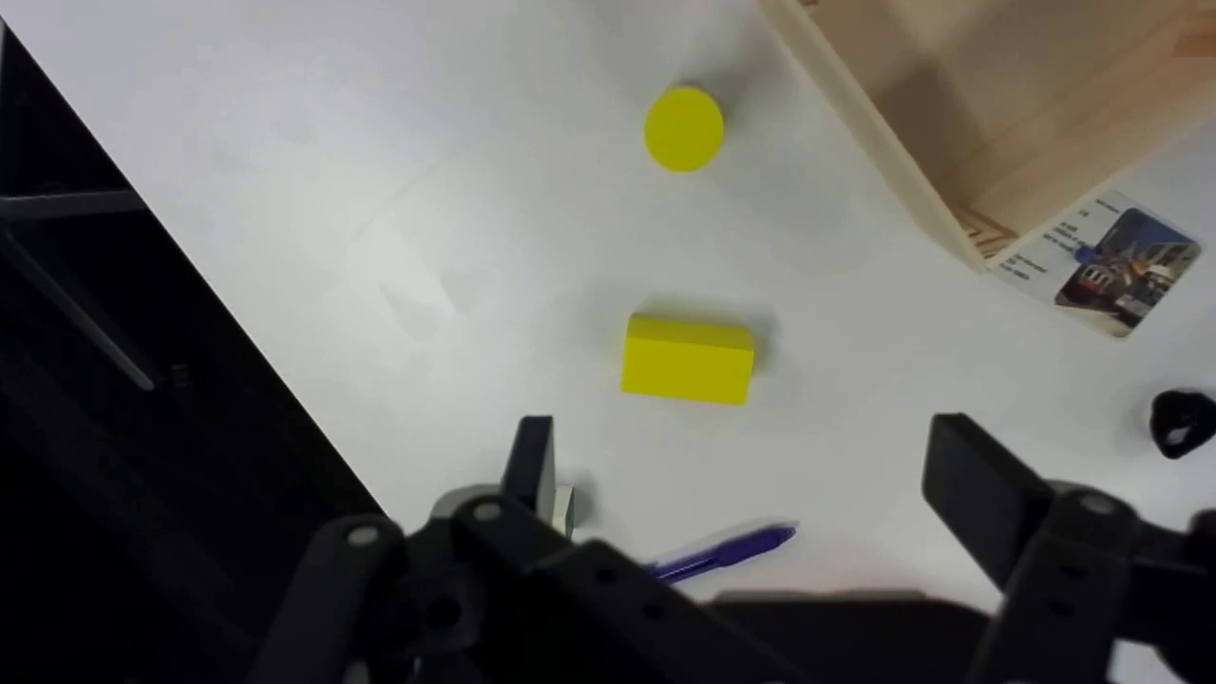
How wide is the yellow rectangular block located at (686, 357), so I know how far to open the claw? -> 3.6 cm
What's the z-distance of the yellow rectangular block located at (686, 357) from the camera? -> 31.9 cm
What's your best estimate of how long the yellow rectangular block located at (686, 357) is? -> 5.9 cm
